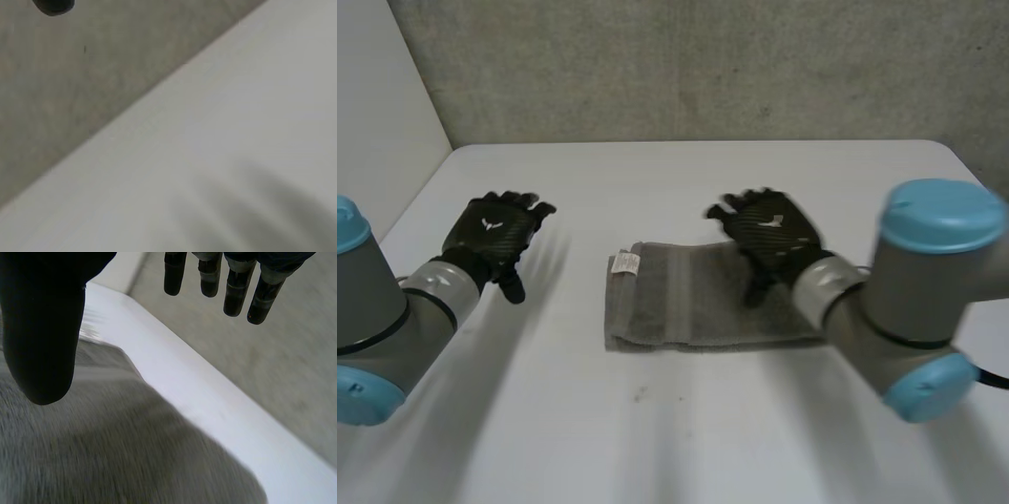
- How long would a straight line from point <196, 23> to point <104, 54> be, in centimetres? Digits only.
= 13.8
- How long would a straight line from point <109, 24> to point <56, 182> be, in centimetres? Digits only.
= 22.0
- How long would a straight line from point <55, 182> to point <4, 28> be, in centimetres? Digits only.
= 20.4
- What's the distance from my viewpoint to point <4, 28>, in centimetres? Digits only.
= 60.8
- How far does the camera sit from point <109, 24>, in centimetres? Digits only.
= 64.0
